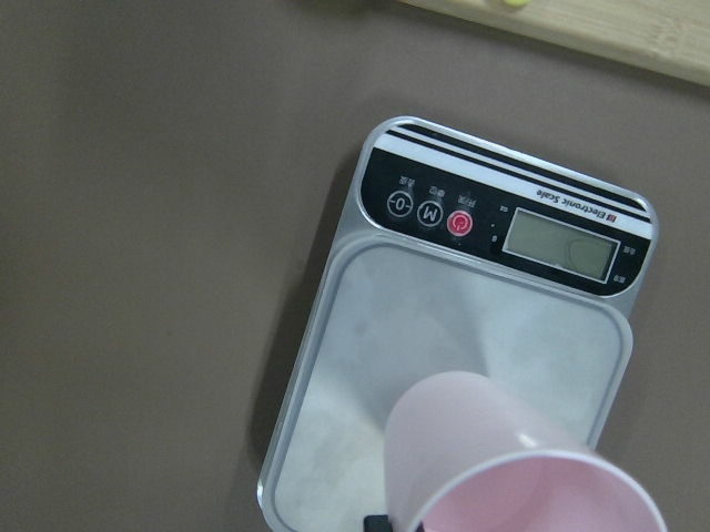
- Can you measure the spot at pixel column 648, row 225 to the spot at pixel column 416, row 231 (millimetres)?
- 112 millimeters
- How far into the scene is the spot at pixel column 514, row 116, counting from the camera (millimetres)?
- 254 millimeters
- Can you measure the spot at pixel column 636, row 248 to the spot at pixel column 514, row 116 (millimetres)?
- 86 millimeters
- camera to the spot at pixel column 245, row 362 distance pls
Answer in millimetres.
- 261 millimeters
